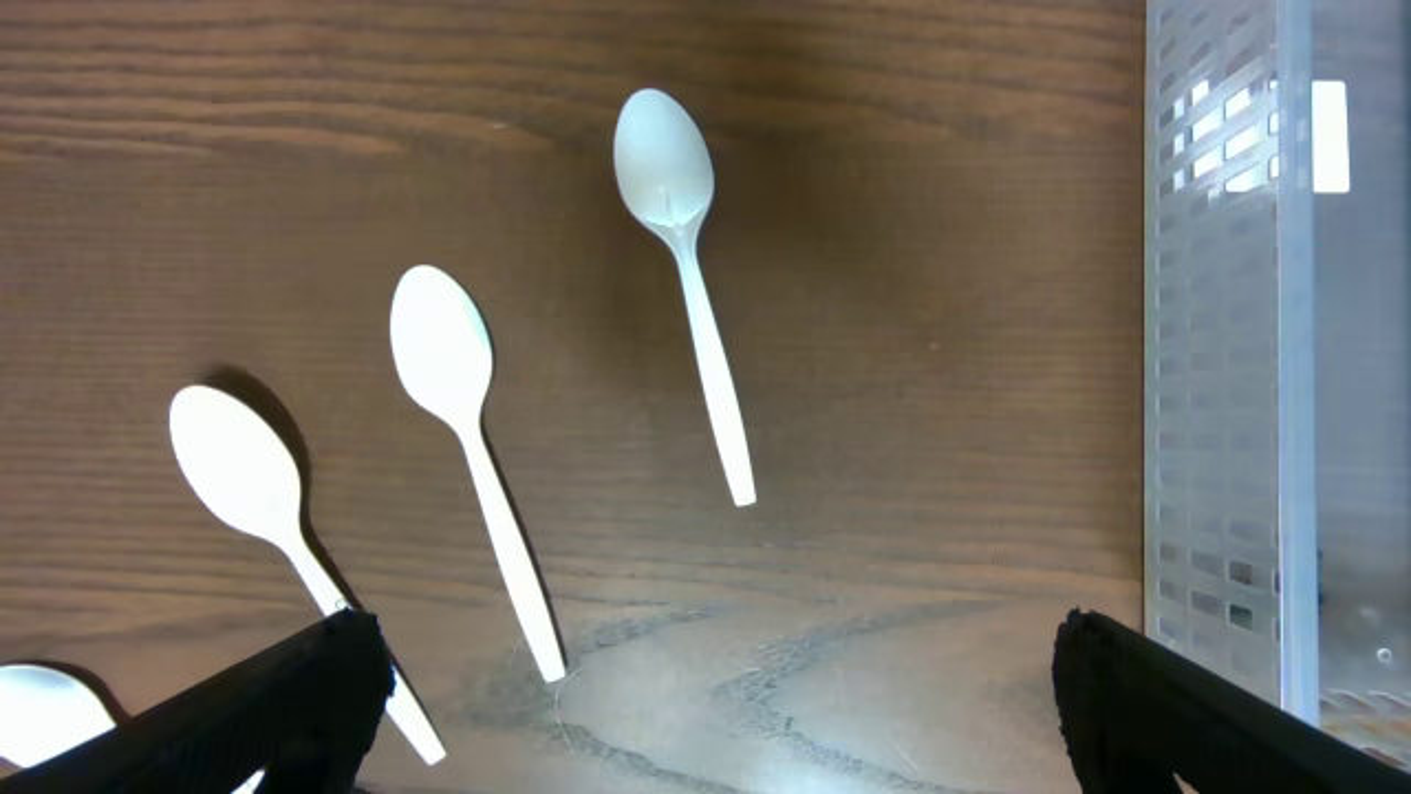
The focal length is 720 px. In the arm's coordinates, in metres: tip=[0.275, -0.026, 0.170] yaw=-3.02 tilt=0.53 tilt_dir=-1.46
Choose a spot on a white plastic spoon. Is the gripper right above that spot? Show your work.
White plastic spoon: pixel (232, 453)
Going straight down, the gripper lands at: (705, 524)
Error right in the picture ≈ -0.180 m
Error up in the picture ≈ 0.026 m
Picture right, in the arm's axes = (cos(yaw), sin(yaw)) = (cos(-3.02), sin(-3.02)) = (-0.993, -0.121)
Picture up, in the arm's axes = (-sin(yaw), cos(yaw)) = (0.121, -0.993)
Move = error right × picture right + error up × picture up = -0.180 × (-0.993, -0.121) + 0.026 × (0.121, -0.993) = (0.182, -0.004) m
Goal = tip + move = (0.275, -0.026) + (0.182, -0.004) = (0.457, -0.030) m
Length of the move = √(0.182² + (-0.004)²) = 0.182 m
Lined up (within 0.02 m)? 0.182 ≥ 0.02, so no
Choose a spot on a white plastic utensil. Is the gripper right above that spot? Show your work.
White plastic utensil: pixel (444, 353)
Going straight down, the gripper lands at: (705, 524)
Error right in the picture ≈ -0.102 m
Error up in the picture ≈ 0.065 m
Picture right, in the arm's axes = (cos(yaw), sin(yaw)) = (cos(-3.02), sin(-3.02)) = (-0.993, -0.121)
Picture up, in the arm's axes = (-sin(yaw), cos(yaw)) = (0.121, -0.993)
Move = error right × picture right + error up × picture up = -0.102 × (-0.993, -0.121) + 0.065 × (0.121, -0.993) = (0.109, -0.052) m
Goal = tip + move = (0.275, -0.026) + (0.109, -0.052) = (0.384, -0.078) m
Length of the move = √(0.109² + (-0.052)²) = 0.121 m
Lined up (within 0.02 m)? 0.121 ≥ 0.02, so no
